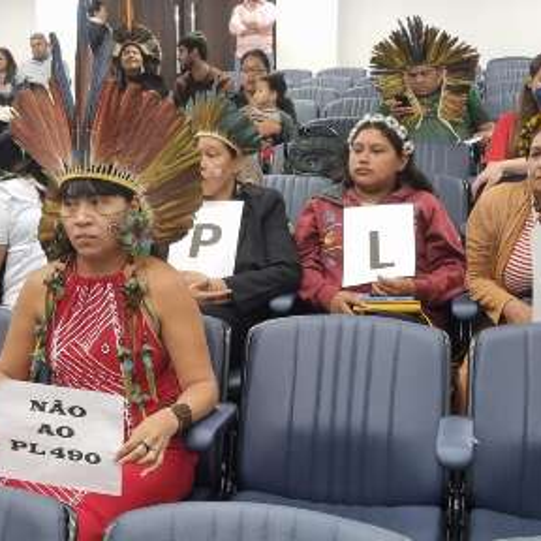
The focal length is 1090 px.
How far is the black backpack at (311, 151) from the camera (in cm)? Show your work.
Edges: (285, 151), (345, 151)
Real size ≈ 26.6 cm
Size in the image = 345 − 285 = 60 px
Depth = focal length × real size / size in the image = 1090 × 26.6 / 60 = 483.2 cm
